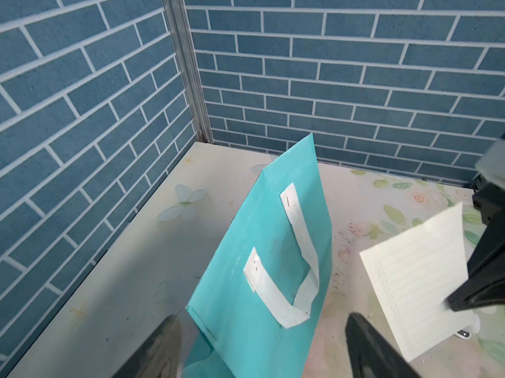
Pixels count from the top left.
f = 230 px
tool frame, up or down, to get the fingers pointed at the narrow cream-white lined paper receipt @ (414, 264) To aim directly at the narrow cream-white lined paper receipt @ (414, 264), the end effector must shift, in its own frame, down.
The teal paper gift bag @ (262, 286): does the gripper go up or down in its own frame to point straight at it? In the end effector's frame, pointing straight at the teal paper gift bag @ (262, 286) requires the gripper to move down.
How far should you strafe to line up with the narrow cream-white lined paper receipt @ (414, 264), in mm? 108 millimeters to the right to line up with the narrow cream-white lined paper receipt @ (414, 264).
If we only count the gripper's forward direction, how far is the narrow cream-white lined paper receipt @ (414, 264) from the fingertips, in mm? 62 millimeters ahead.
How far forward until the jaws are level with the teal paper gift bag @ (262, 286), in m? Roughly 0.088 meters ahead of the tips.
